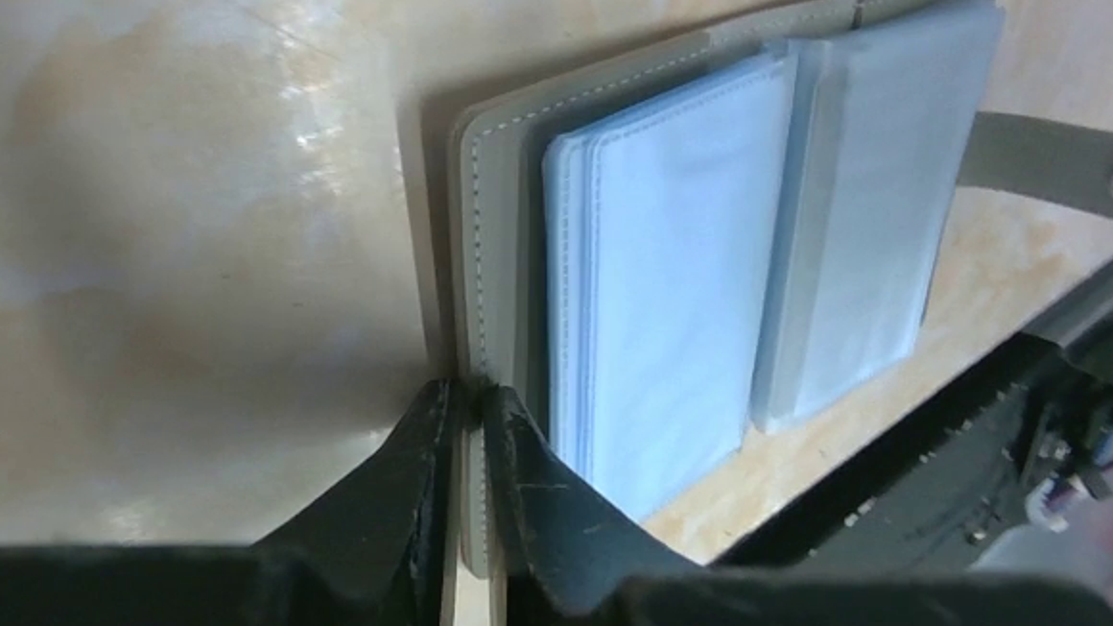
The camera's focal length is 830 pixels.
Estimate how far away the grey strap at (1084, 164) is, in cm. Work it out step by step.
Physical span ≈ 1.9 cm
Endpoints: (1074, 207), (1093, 129)
Apparent span = √((1093 - 1074)² + (207 - 129)²) = 80 px
Distance from the camera = focal length × physical span / apparent span = 830 × 1.9 / 80 = 19.7 cm
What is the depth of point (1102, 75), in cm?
26.9
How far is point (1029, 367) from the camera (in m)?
0.35
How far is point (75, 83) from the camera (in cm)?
9.6
